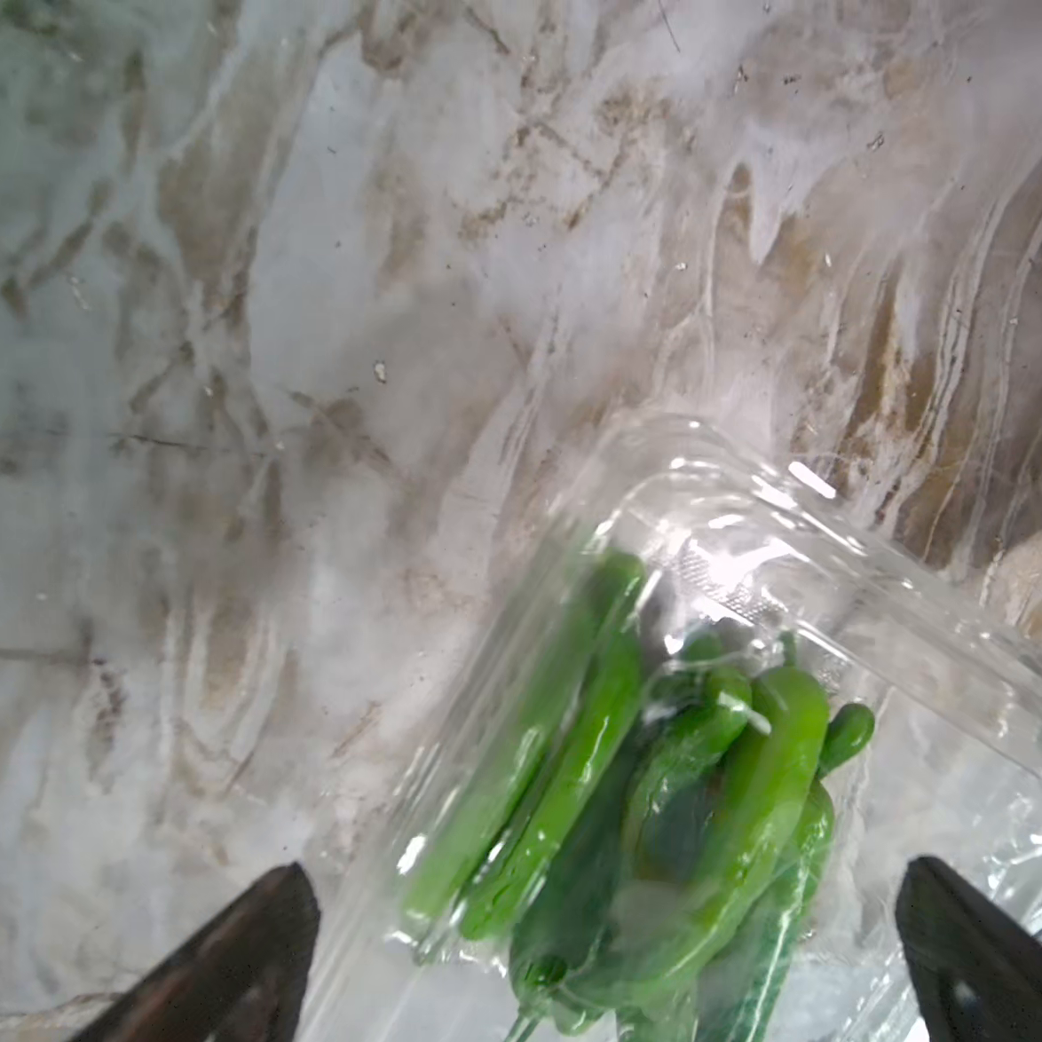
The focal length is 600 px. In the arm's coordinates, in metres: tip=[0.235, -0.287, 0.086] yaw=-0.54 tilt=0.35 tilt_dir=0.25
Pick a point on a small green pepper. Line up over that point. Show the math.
Small green pepper: at (604, 601)
Going straight down, the gripper lands at: (547, 696)
Offset right in the image: about 0.016 m
Offset up in the image: about 0.022 m
Image right, in the arm's axes = (cos(yaw), sin(yaw)) = (cos(-0.54), sin(-0.54)) = (0.858, -0.514)
Image up, in the arm's axes = (-sin(yaw), cos(yaw)) = (0.514, 0.858)
Move = offset right * image right + offset up * image up = 0.016 * (0.858, -0.514) + 0.022 * (0.514, 0.858) = (0.025, 0.011) m
New position = tip + move = (0.235, -0.287) + (0.025, 0.011) = (0.260, -0.276) m
Distance to move = sqrt(0.025^2 + 0.011^2) = 0.027 m
Lined up to begin with (within 0.02 m)? 0.027 >= 0.02, so no
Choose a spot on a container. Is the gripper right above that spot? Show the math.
Container: at (959, 785)
Going straight down, the gripper lands at: (547, 696)
Offset right in the image: about 0.144 m
Offset up in the image: about -0.052 m
Image right, in the arm's axes = (cos(yaw), sin(yaw)) = (cos(-0.54), sin(-0.54)) = (0.858, -0.514)
Image up, in the arm's axes = (-sin(yaw), cos(yaw)) = (0.514, 0.858)
Move = offset right * image right + offset up * image up = 0.144 * (0.858, -0.514) + (-0.052) * (0.514, 0.858) = (0.097, -0.119) m
New position = tip + move = (0.235, -0.287) + (0.097, -0.119) = (0.332, -0.406) m
Distance to move = sqrt(0.097^2 + (-0.119)^2) = 0.154 m
Lined up (within 0.02 m)? 0.154 >= 0.02, so no
